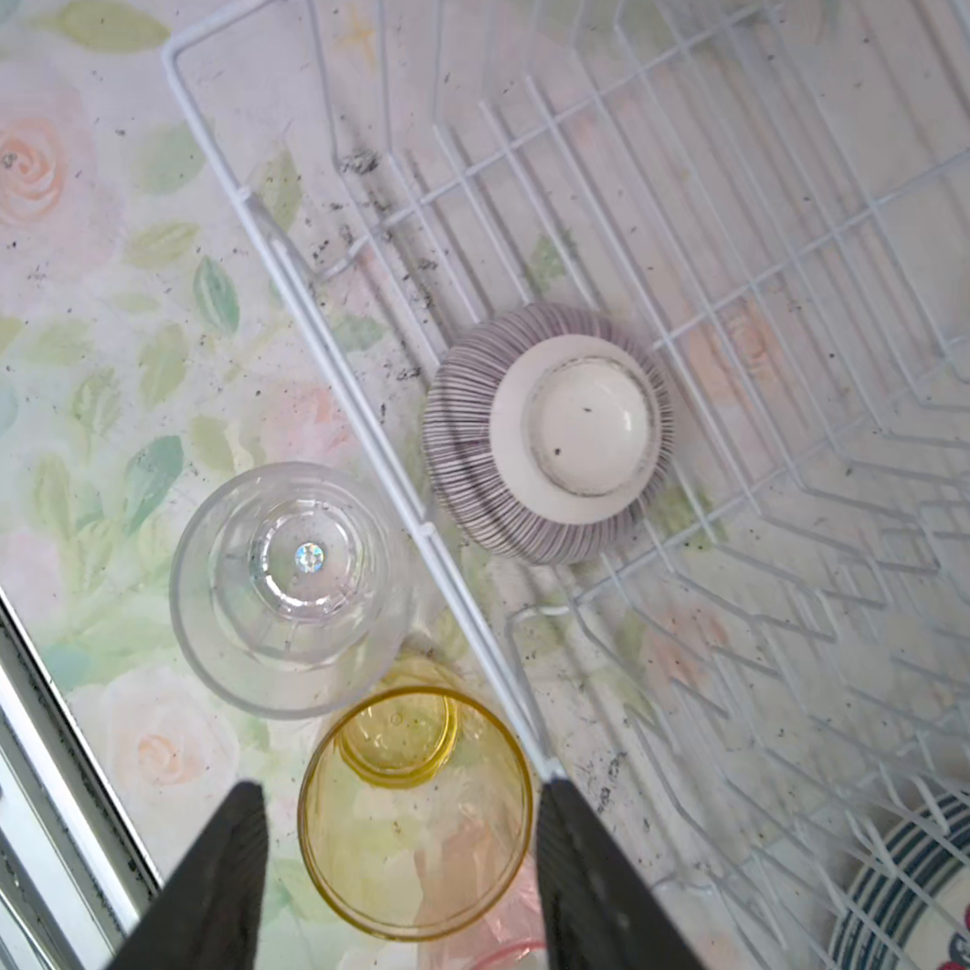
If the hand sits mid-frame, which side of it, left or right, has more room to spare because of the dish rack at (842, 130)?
Left.

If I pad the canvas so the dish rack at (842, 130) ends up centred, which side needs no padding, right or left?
Left.

